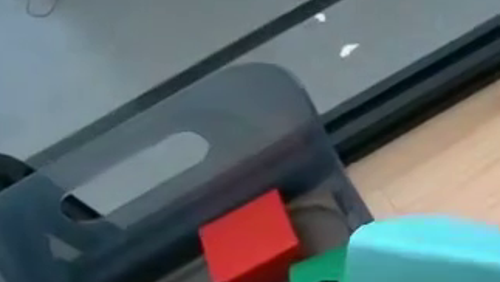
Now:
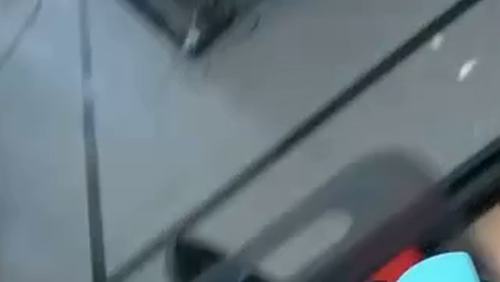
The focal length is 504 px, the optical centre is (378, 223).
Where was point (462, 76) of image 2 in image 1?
[344, 54]
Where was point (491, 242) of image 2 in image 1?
[359, 188]
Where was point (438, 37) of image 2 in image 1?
[322, 15]
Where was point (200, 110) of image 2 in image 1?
[43, 48]
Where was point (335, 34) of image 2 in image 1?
out of view
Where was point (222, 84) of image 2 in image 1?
[73, 23]
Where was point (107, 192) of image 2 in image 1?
out of view
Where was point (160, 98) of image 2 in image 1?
out of view
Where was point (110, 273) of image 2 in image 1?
out of view
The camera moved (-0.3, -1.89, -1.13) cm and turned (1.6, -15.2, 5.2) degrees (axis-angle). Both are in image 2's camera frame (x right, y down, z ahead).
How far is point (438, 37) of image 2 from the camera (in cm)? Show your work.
In image 1: (322, 15)
Lens distortion: small
Without the rotation = (322, 15) rotated by (-1.6, 15.2, -5.2) degrees = (438, 31)
Parallax in y = 31 − 37 = -6 px, too small to triangulate
Estimated depth ≈ 153.1 cm
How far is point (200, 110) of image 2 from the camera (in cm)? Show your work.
In image 1: (43, 48)
Lens distortion: too large to triangulate
Estimated depth ≈ 197.7 cm
